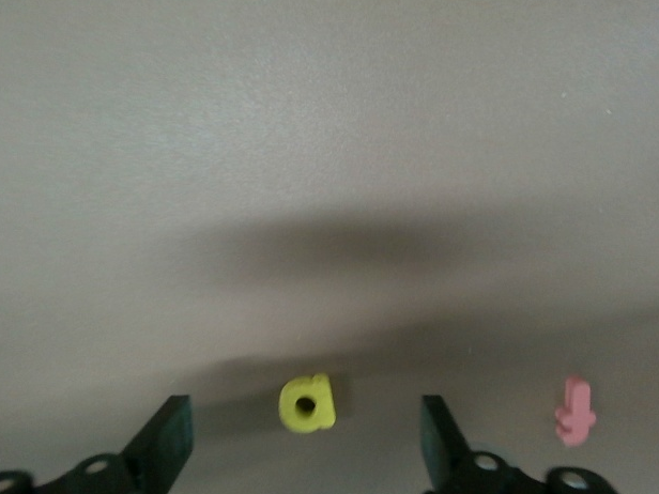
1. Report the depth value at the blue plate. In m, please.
I can't find the blue plate in this picture.
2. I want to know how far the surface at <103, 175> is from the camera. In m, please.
It's roughly 0.180 metres from the lens.
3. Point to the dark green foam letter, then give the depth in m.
I don't see any dark green foam letter in this image.
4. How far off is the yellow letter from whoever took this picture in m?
Looks like 0.199 metres.
